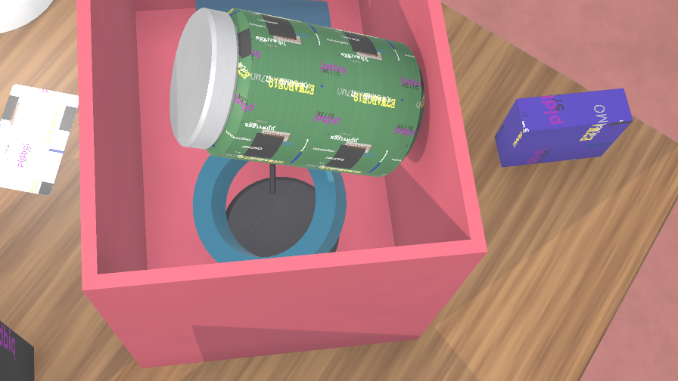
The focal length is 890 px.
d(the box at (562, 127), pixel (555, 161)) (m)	0.070
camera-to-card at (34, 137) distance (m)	0.684
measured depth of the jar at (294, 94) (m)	0.471
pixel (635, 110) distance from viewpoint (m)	1.458
